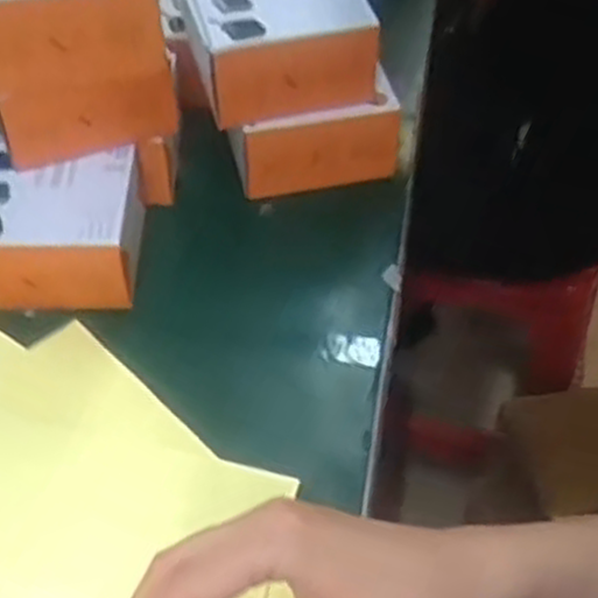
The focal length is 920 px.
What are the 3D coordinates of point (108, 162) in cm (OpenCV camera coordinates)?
(-12.4, -8.9, 60.0)

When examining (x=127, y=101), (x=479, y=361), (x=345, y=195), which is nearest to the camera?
(x=127, y=101)

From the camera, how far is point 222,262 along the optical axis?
0.640 meters

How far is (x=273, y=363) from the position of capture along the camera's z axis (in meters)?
0.597

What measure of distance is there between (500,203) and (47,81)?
71.4 centimetres

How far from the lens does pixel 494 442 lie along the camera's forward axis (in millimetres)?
1060

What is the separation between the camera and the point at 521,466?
1.085 metres

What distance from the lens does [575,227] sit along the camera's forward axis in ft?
3.850

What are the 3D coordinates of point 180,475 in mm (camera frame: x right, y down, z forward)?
(-71, 105, 540)

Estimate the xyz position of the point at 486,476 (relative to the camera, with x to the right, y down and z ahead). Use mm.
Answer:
(222, 210, 1090)

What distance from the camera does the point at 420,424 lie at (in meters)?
1.222

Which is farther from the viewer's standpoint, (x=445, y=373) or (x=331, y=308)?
(x=445, y=373)

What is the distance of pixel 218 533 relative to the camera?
37.2 cm

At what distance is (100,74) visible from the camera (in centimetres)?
55.3

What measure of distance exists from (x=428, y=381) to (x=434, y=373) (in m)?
0.018

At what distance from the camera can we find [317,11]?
23.73 inches

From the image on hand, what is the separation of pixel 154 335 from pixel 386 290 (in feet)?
0.520

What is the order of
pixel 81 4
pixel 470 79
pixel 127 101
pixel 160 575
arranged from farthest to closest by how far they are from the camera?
1. pixel 470 79
2. pixel 127 101
3. pixel 81 4
4. pixel 160 575

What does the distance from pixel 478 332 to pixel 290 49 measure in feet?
2.910

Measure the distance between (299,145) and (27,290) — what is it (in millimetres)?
213

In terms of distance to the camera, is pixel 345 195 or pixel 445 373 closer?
pixel 345 195

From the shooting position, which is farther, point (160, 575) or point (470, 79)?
point (470, 79)

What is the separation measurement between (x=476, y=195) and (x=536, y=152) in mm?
116
